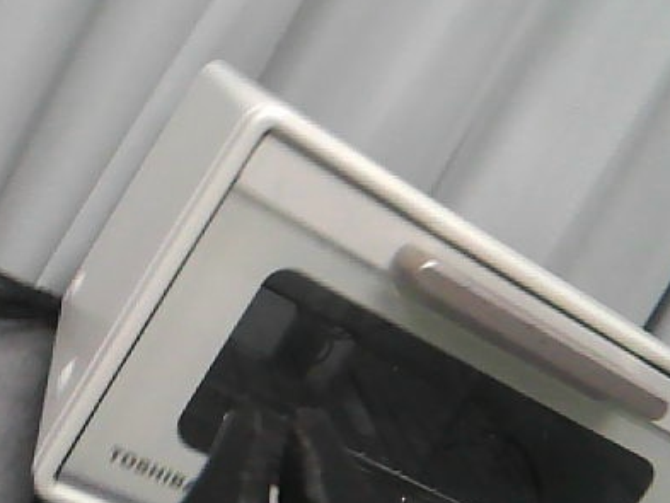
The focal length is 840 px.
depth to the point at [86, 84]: 23.9 inches
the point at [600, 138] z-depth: 26.4 inches
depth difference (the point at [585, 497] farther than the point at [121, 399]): 3.2 inches
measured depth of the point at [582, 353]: 14.9 inches
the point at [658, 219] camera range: 29.1 inches
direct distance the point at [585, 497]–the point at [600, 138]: 13.0 inches
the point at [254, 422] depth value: 4.2 inches
